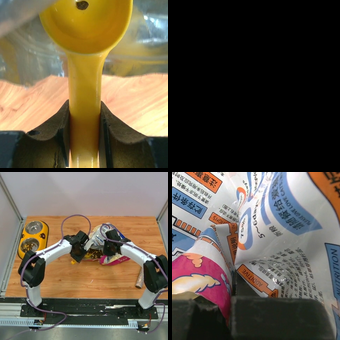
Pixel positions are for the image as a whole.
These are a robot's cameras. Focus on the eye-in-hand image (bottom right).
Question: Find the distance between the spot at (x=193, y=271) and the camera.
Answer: The camera is 88 millimetres from the spot at (x=193, y=271).

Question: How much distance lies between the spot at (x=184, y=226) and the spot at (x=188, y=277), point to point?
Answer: That's roughly 90 millimetres.

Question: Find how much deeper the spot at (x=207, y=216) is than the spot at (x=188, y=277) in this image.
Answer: 81 millimetres behind.

